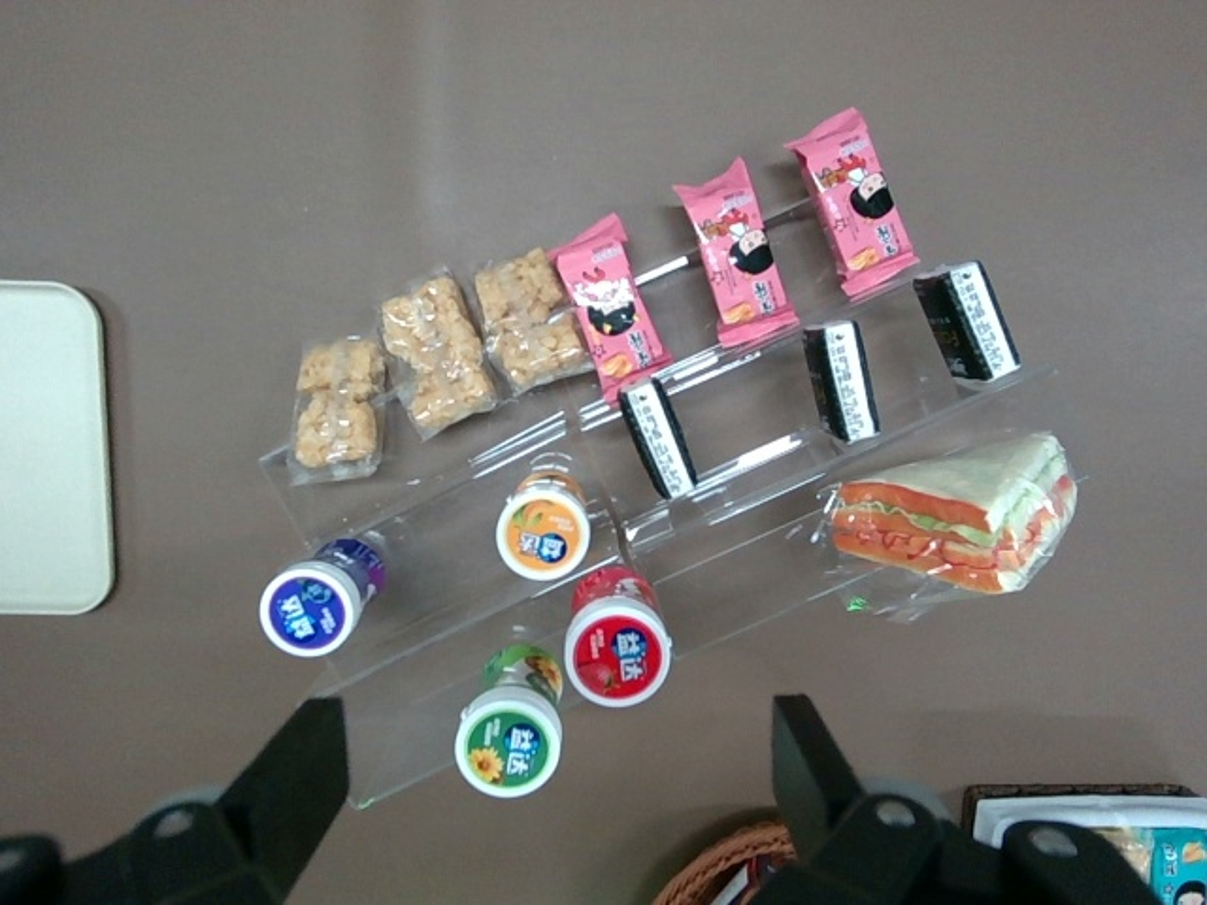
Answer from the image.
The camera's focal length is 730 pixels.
Teleop here, how wide is the blue-capped bottle at (323, 596) so I can set the jaws? -> 0.053 metres
The blue-capped bottle at (323, 596), length end to end? -> 0.089 metres
Let me know the depth of the green gum. -> 0.375 metres
distance from camera to the blue-capped bottle at (323, 596)? -> 0.426 metres
the red-capped bottle at (617, 647) or the beige tray nearer to camera -> The red-capped bottle
How wide is the orange-capped bottle at (544, 526), so I know how far to open the claw? -> 0.054 metres
Could you estimate how far the orange-capped bottle at (544, 526) is from the camera? -> 0.425 metres
